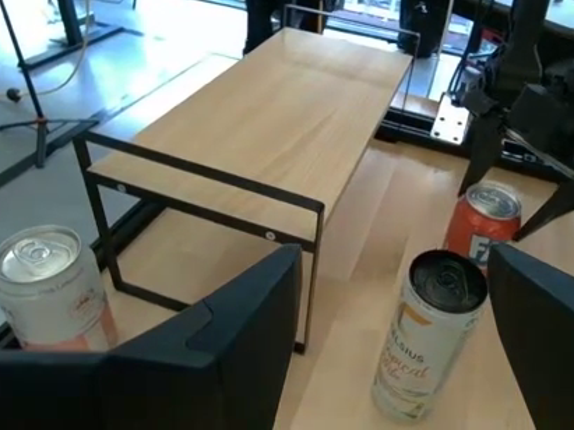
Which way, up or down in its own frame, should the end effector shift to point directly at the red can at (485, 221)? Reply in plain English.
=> To aim directly at the red can at (485, 221), the end effector must shift, in its own frame, down.
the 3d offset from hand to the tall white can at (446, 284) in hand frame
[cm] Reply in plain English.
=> To bring the fingertips to the tall white can at (446, 284), the gripper must move 5.3 centimetres right, 11.2 centimetres down and 16.6 centimetres forward.
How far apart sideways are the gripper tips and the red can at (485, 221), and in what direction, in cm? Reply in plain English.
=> The TCP must translate sideways to align with the red can at (485, 221), by 11.7 centimetres right.
